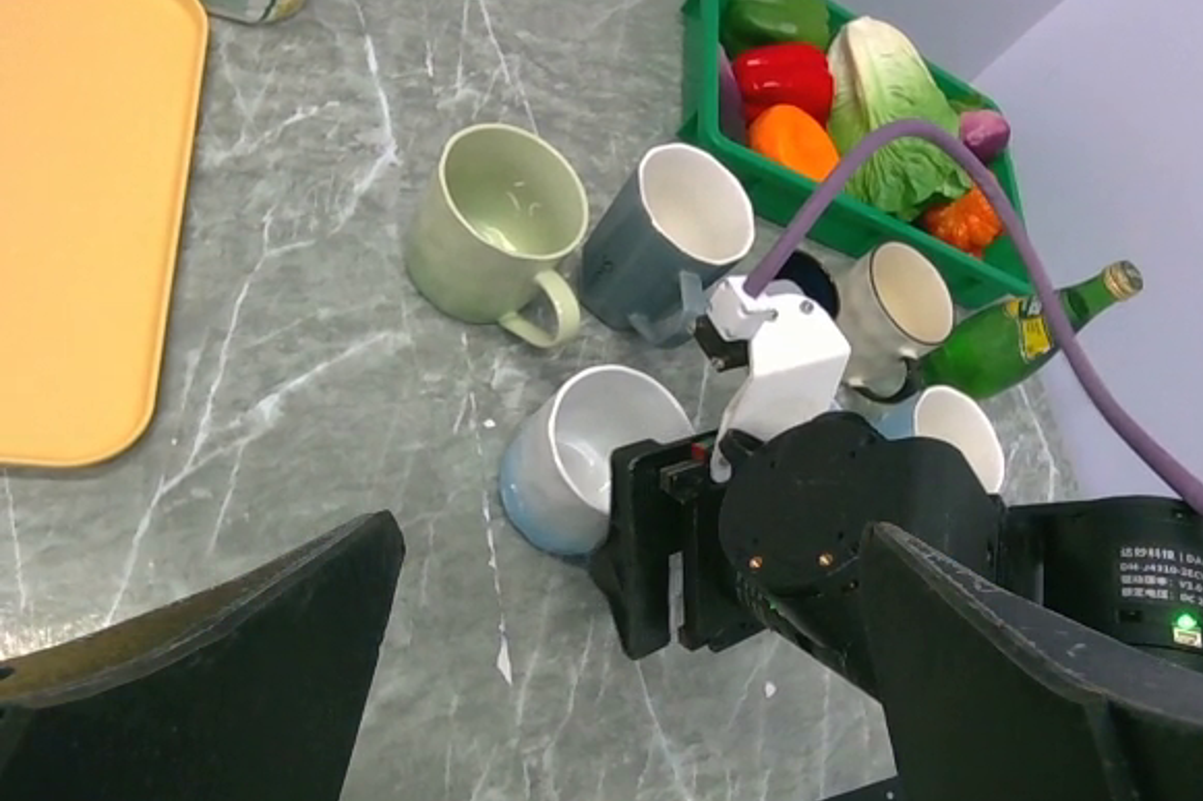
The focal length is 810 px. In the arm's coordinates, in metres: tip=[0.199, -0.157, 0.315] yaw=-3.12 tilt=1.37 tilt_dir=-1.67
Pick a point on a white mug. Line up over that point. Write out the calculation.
White mug: at (605, 408)
Spot straight below the gripper: (312, 710)
Offset right in the picture ≈ 0.122 m
Offset up in the picture ≈ 0.175 m
Picture right, in the arm's axes = (cos(yaw), sin(yaw)) = (cos(-3.12), sin(-3.12)) = (-1.000, -0.022)
Picture up, in the arm's axes = (-sin(yaw), cos(yaw)) = (0.022, -1.000)
Move = offset right · picture right + offset up · picture up = 0.122 · (-1.000, -0.022) + 0.175 · (0.022, -1.000) = (-0.118, -0.178) m
Target = tip + move = (0.199, -0.157) + (-0.118, -0.178) = (0.081, -0.335) m
Distance to move = √((-0.118)² + (-0.178)²) = 0.214 m
Lined up before moving (within 0.02 m)? 0.214 ≥ 0.02, so no
